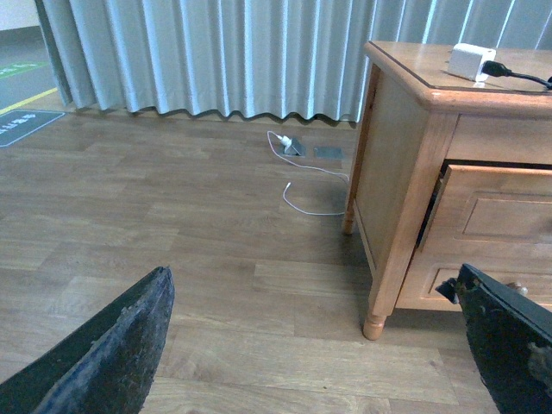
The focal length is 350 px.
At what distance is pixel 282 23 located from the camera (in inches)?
61.16

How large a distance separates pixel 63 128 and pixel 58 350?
1965 mm

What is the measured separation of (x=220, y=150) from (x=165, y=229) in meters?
0.59

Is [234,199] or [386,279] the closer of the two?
[386,279]

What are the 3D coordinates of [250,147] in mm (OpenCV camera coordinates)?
(-113, -292, 1551)

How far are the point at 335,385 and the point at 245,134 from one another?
4.256 ft

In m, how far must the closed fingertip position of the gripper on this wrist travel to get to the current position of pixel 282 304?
0.71

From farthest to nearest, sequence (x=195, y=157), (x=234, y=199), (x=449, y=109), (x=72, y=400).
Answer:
(x=195, y=157), (x=234, y=199), (x=449, y=109), (x=72, y=400)

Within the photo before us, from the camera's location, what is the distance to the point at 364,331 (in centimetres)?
71.0

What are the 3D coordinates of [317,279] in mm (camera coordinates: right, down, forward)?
(104, 169, 856)

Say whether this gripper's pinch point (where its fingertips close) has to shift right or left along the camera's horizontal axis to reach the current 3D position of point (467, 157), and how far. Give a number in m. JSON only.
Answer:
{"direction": "right", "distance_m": 0.248}

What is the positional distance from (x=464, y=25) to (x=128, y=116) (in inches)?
67.35

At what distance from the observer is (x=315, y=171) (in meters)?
1.36

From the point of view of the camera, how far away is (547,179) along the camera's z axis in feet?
1.55

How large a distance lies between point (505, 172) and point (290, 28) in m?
1.40

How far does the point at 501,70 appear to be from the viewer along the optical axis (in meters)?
0.41

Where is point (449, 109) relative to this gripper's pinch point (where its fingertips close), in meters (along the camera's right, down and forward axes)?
(0.200, -0.144, 0.308)

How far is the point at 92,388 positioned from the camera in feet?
0.22

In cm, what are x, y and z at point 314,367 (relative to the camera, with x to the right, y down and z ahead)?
(7.3, 29.7, 65.2)

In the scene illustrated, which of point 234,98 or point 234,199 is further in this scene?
point 234,98

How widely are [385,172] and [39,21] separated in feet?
5.98

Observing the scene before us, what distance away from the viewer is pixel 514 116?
0.42 metres

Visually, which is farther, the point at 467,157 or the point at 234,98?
the point at 234,98

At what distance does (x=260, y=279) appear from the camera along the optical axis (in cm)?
85.2

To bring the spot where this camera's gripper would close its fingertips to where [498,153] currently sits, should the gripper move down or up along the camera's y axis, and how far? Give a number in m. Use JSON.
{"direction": "up", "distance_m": 0.099}

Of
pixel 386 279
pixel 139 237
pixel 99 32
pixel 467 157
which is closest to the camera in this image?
pixel 467 157

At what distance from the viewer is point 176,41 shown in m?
1.64
